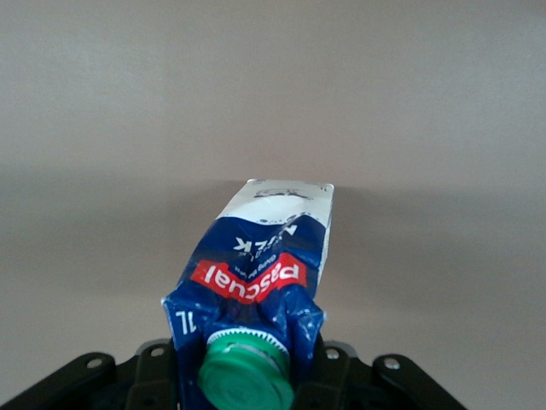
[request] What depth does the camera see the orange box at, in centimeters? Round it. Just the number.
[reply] not found
[request] Do you have the milk in sight?
[reply] yes
[request] Need depth of the spot at [155, 78] from the camera. I need it in centimeters. Round it. Just the number.
[reply] 32
[request] How far into the scene is the spot at [293, 324], counting from the camera, in centimeters? Round it. Just the number.
[reply] 11
